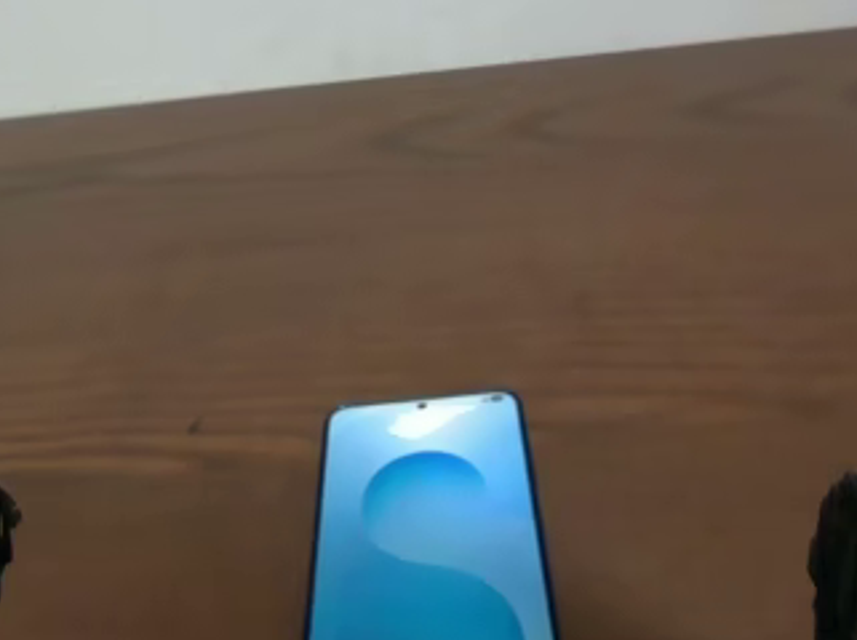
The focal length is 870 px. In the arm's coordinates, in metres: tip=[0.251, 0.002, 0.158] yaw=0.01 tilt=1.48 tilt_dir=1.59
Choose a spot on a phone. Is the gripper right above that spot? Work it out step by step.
Phone: at (433, 609)
Where the gripper would land: below the picture
Error right in the picture ≈ -0.009 m
Error up in the picture ≈ 0.095 m
Picture right, in the arm's axes = (cos(yaw), sin(yaw)) = (cos(0.01), sin(0.01)) = (1.000, 0.010)
Picture up, in the arm's axes = (-sin(yaw), cos(yaw)) = (-0.010, 1.000)
Move = error right × picture right + error up × picture up = -0.009 × (1.000, 0.010) + 0.095 × (-0.010, 1.000) = (-0.010, 0.095) m
Goal = tip + move = (0.251, 0.002) + (-0.010, 0.095) = (0.241, 0.097) m
Length of the move = √((-0.010)² + 0.095²) = 0.096 m
Lined up (within 0.02 m)? 0.096 ≥ 0.02, so no
